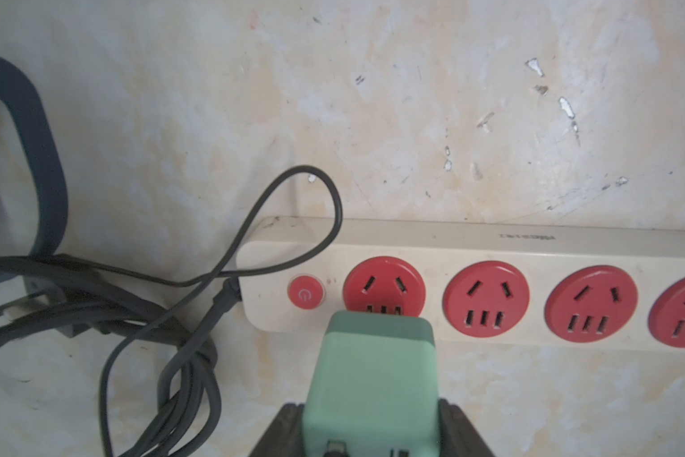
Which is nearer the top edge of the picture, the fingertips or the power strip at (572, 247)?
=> the power strip at (572, 247)
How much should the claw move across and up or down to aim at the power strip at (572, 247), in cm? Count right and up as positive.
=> (9.2, 2.7)
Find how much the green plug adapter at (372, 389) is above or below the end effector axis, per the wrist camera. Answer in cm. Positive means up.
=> 1.1
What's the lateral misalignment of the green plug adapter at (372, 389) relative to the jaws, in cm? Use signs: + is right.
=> 0.4
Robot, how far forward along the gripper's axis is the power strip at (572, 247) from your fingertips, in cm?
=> 5.3
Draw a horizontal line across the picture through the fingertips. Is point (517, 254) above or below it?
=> above
